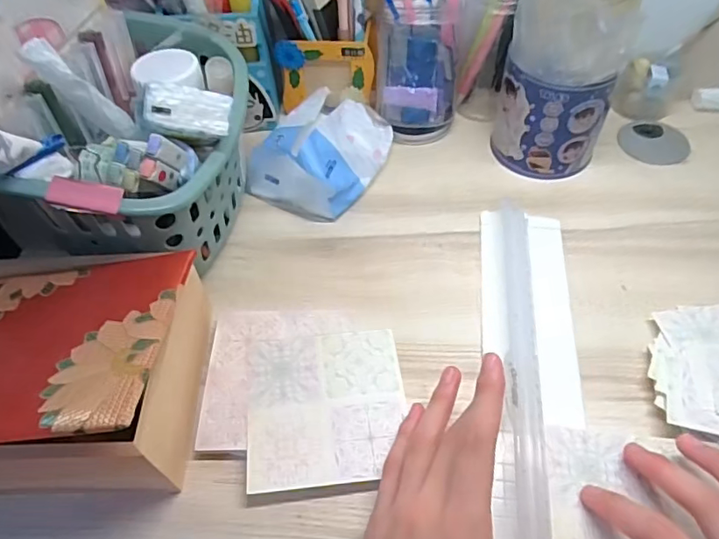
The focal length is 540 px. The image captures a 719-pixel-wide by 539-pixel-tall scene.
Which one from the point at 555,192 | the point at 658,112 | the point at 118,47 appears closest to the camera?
the point at 118,47

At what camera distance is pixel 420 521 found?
0.26 metres

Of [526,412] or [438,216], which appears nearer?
[526,412]

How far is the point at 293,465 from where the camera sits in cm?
31.5

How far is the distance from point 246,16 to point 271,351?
0.27 metres

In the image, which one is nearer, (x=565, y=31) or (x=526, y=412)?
(x=526, y=412)

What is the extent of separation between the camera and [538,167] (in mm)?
459

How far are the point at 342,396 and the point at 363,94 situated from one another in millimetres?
291

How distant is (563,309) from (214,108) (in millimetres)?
274

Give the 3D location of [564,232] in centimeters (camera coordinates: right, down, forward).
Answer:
(16.1, -2.9, 42.9)

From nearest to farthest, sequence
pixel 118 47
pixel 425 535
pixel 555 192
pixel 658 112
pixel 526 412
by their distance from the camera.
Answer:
pixel 425 535 < pixel 526 412 < pixel 118 47 < pixel 555 192 < pixel 658 112

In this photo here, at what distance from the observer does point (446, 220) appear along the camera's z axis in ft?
1.46

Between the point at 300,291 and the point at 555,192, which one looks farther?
the point at 555,192

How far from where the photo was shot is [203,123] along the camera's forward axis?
34.1 centimetres

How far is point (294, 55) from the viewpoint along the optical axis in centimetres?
47.8

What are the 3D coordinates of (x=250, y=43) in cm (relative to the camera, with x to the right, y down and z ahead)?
(-9.2, -18.9, 44.9)

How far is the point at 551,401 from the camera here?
0.34 meters

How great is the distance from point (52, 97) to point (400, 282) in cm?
26.0

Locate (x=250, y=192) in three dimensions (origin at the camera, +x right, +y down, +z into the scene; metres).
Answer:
(-0.095, -0.066, 0.465)

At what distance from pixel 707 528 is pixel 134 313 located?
0.31 metres

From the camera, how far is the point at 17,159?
0.29m

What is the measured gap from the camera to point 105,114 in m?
0.33

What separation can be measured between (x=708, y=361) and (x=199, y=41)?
423 millimetres
